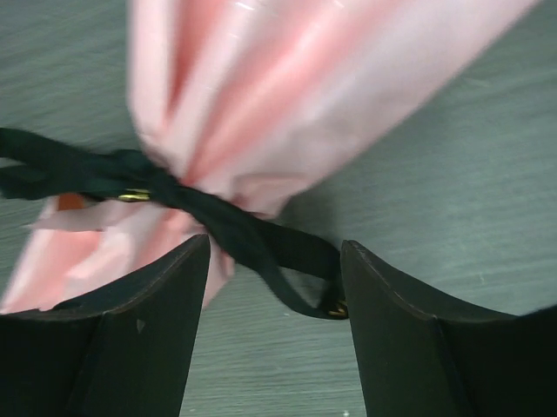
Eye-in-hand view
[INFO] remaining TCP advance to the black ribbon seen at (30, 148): 10.7 centimeters.
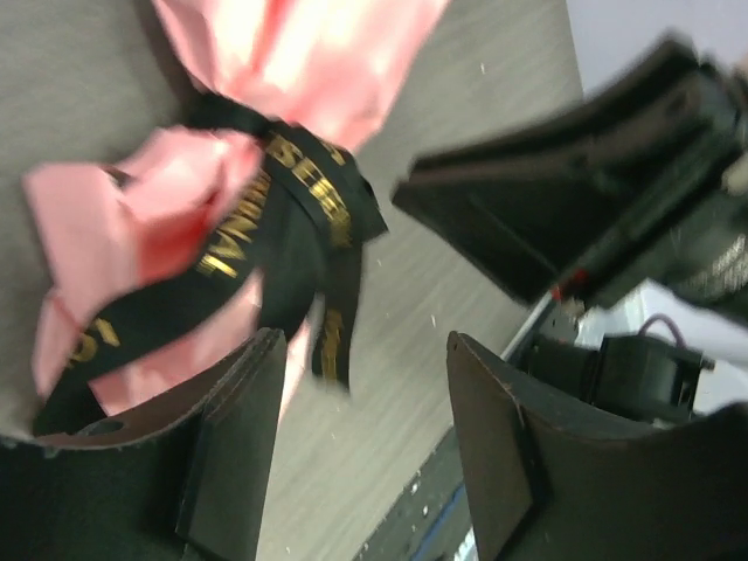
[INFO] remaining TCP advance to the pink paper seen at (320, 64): 13.7 centimeters.
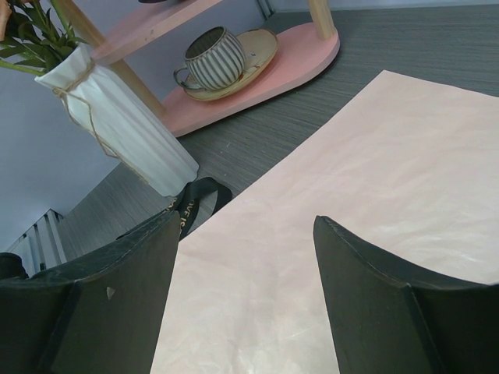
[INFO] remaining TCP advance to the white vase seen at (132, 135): 22.7 centimeters.
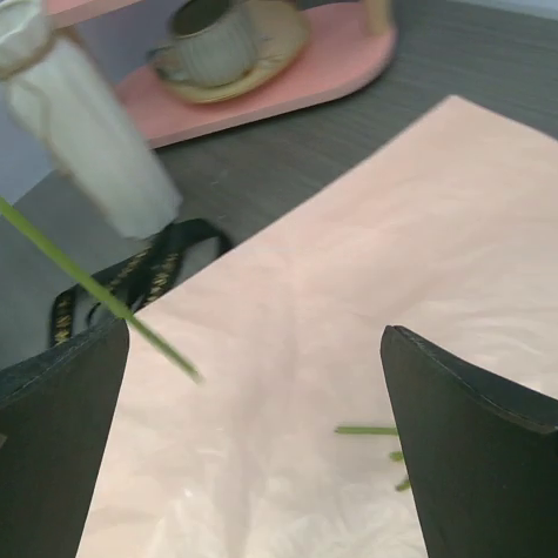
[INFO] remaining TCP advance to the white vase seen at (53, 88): 26.9 centimeters.
